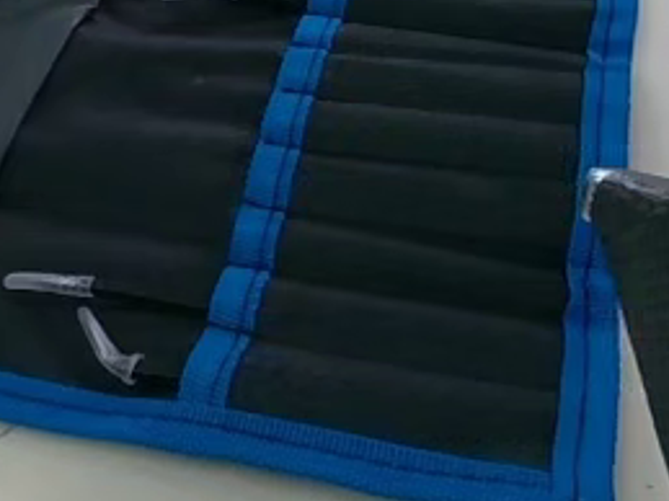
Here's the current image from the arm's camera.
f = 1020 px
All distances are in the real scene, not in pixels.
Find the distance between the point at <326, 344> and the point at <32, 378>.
The distance is about 6.8 centimeters.
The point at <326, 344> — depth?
Roughly 22.8 centimeters.
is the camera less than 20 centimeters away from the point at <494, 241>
no
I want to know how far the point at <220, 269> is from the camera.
It's 24.3 centimeters away.
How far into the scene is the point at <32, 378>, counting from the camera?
Roughly 22.8 centimeters from the viewpoint.
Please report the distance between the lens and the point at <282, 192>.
The depth is 25.4 centimeters.
